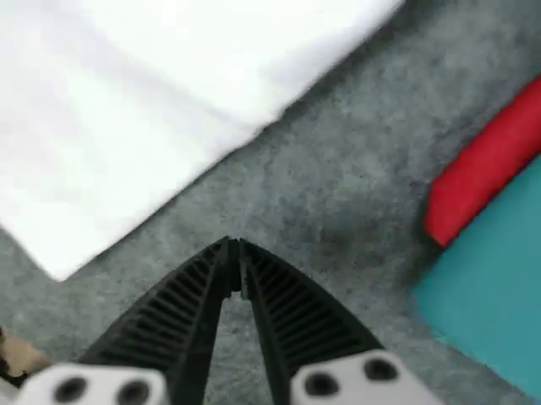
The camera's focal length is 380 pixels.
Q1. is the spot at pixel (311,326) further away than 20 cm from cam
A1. no

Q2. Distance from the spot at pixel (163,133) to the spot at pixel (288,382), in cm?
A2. The 3D distance between the spot at pixel (288,382) and the spot at pixel (163,133) comes to 8.4 cm.

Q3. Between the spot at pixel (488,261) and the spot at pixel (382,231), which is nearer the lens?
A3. Looking at the spot at pixel (382,231) and the spot at pixel (488,261), the camera sits closer to the spot at pixel (488,261).

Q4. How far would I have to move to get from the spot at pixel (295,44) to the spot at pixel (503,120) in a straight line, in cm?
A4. The segment joining the spot at pixel (295,44) and the spot at pixel (503,120) has a length of 6.1 cm.

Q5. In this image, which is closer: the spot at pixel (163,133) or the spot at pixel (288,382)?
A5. The spot at pixel (163,133) and the spot at pixel (288,382) differ in depth, and the closer of them is the spot at pixel (288,382).

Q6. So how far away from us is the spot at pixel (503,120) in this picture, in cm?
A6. The estimated depth of the spot at pixel (503,120) from the camera is 10.7 cm.

